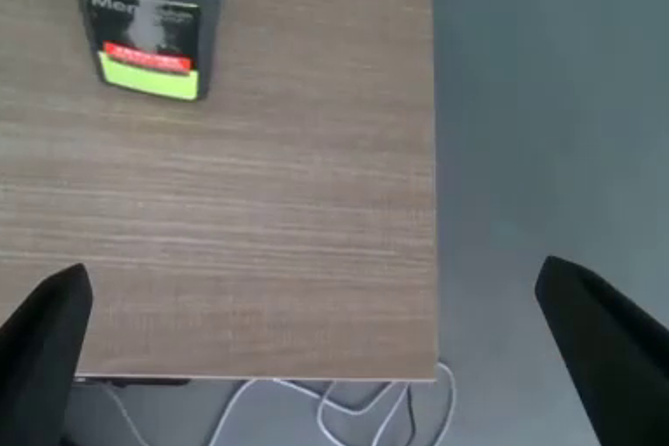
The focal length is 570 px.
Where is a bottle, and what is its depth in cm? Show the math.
Pixel: (152, 33)
Edges: (93, 49), (213, 49)
Apparent size = 213 - 93 = 120 px
Physical size ≈ 6.1 cm
Depth = focal length * physical size / apparent size = 570 * 6.1 / 120 = 29.0 cm
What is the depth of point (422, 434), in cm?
112.4
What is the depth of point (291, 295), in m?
0.35
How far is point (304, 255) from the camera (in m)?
0.35
